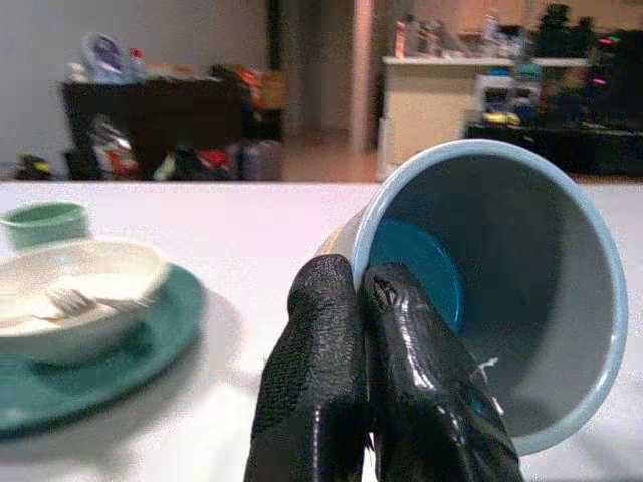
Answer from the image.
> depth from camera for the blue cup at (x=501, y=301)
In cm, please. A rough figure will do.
Its depth is about 14 cm.
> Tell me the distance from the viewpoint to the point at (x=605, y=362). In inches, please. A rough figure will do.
It's roughly 4 in from the lens.
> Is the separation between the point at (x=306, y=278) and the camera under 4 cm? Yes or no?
no
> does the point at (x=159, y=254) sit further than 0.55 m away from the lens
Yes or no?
no
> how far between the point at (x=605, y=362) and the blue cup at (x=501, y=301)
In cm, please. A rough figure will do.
Somewhere around 4 cm.
